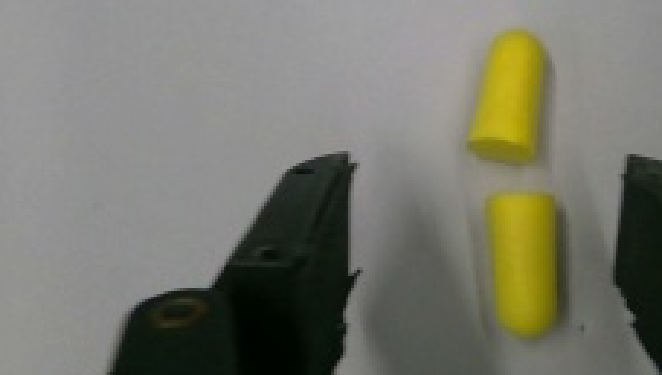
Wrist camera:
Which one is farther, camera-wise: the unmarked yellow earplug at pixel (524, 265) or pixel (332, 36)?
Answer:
pixel (332, 36)
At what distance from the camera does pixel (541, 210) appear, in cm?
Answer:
roughly 10.4 cm
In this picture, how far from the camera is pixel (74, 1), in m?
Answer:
roughly 0.146 m
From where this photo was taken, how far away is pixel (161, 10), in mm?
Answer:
roughly 141 mm
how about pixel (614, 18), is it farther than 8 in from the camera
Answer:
no
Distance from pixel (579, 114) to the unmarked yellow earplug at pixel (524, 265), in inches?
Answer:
roughly 1.4 in
